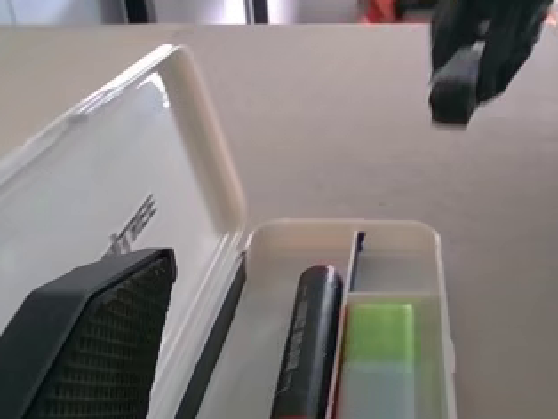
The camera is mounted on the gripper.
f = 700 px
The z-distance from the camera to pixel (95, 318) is 3.0 inches.
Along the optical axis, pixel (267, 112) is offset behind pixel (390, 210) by 6.3 inches.
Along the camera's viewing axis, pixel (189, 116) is 12.5 inches out.
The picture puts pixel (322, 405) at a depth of 8.6 inches.
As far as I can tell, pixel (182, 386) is 9.4 inches from the camera.
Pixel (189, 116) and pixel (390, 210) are 4.4 inches apart.
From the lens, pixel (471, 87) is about 11.7 inches away.
